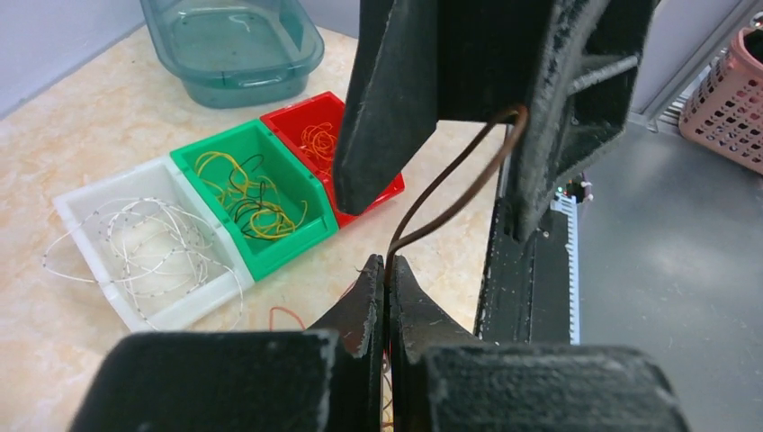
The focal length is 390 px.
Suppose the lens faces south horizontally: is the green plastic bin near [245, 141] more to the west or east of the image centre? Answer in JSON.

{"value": "east"}

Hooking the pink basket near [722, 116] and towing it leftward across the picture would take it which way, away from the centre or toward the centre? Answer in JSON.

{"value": "toward the centre"}

